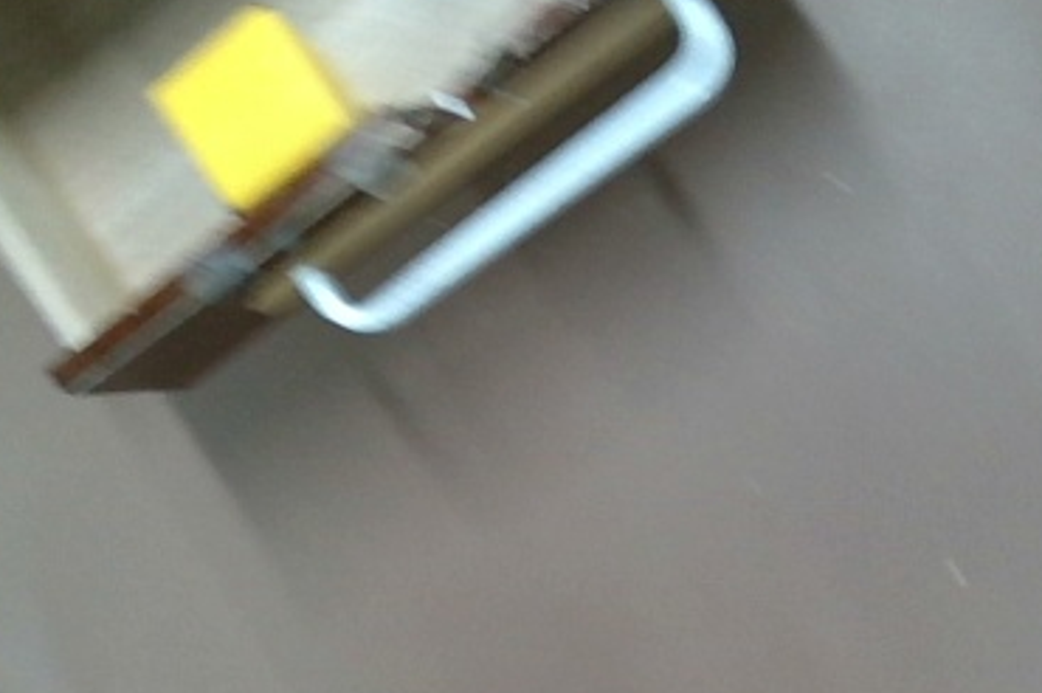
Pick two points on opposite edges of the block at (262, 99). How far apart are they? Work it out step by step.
Actual span ≈ 5.4 cm
Edge pixels: (193, 157), (317, 55)
Apparent span = √((317 − 193)² + (157 − 55)²) = 161 px
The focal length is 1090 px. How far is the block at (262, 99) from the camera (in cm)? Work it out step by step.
Depth = focal length × actual span ÷ apparent span = 1090 × 5.4 ÷ 161 = 36.6 cm
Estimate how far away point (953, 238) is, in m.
0.50
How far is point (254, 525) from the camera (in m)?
0.55
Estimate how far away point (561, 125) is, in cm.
38.6
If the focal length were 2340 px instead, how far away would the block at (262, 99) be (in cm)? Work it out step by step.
Depth = focal length × actual span ÷ apparent span = 2340 × 5.4 ÷ 161 = 78.5 cm
